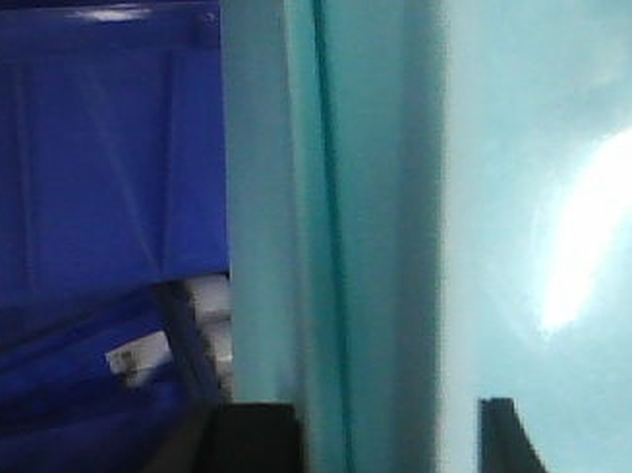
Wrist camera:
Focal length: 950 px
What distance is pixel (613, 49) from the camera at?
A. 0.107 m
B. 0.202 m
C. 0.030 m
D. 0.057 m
B. 0.202 m
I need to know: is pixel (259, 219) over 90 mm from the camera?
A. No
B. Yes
B. Yes
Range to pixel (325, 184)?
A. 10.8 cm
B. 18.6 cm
A. 10.8 cm
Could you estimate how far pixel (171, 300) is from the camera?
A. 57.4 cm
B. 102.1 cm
A. 57.4 cm
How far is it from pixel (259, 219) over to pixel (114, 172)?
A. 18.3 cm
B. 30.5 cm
B. 30.5 cm
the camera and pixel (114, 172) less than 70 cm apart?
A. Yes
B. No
A. Yes
